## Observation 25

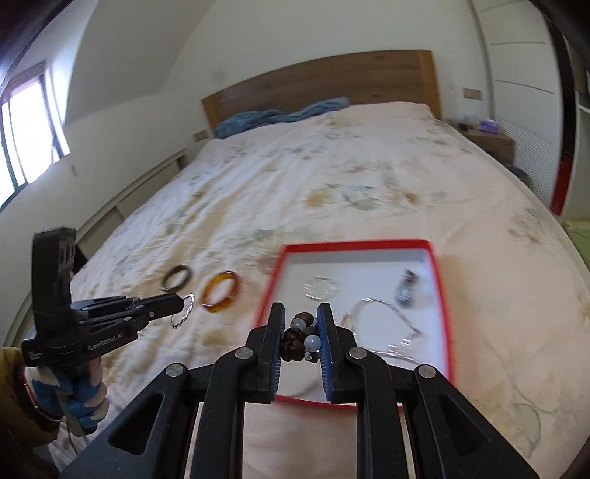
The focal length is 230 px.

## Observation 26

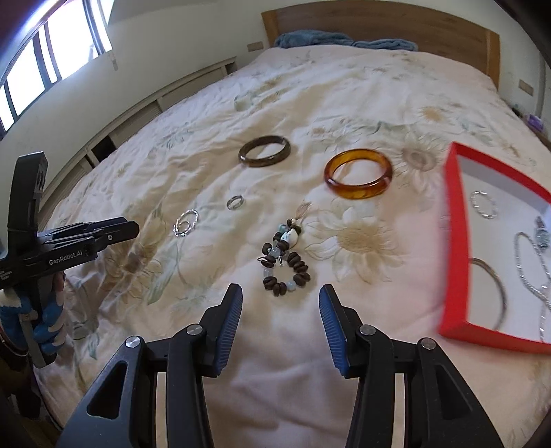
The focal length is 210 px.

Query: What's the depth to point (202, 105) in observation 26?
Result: 24.1 inches.
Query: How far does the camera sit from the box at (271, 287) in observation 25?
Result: 11.3 inches.
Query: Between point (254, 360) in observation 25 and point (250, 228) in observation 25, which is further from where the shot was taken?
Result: Point (250, 228) in observation 25.
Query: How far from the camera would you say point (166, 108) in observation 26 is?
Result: 49.5 inches.
